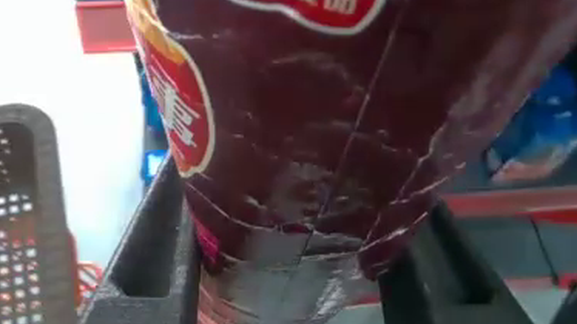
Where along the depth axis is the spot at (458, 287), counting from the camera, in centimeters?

8.6 centimeters.

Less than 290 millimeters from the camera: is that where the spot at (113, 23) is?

Nope.

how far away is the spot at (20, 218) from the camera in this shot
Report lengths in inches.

17.4 inches.

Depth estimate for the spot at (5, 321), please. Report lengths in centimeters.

39.5 centimeters.

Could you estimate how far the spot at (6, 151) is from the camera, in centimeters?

42.7 centimeters.

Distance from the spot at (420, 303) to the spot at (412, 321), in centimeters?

0.4 centimeters.

